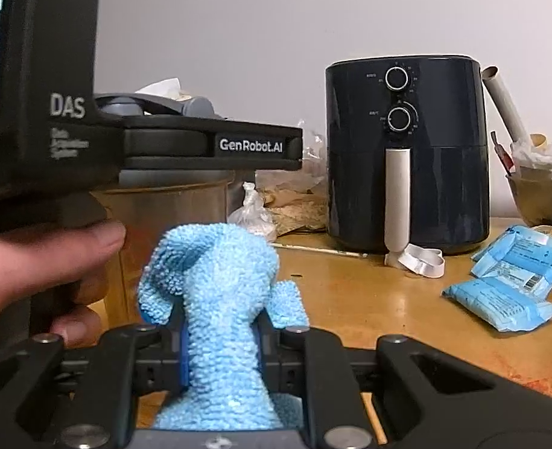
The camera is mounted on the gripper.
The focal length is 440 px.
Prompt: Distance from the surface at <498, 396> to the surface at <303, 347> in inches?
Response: 1.7 inches

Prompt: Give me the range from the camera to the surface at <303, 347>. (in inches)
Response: 3.8 inches

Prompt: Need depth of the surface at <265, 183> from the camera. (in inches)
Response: 38.1 inches

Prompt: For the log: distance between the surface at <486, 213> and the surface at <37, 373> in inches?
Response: 27.1 inches

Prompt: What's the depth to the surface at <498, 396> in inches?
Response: 2.7 inches

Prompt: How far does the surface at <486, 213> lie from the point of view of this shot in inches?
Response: 25.5 inches

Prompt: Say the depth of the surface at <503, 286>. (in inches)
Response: 16.9 inches

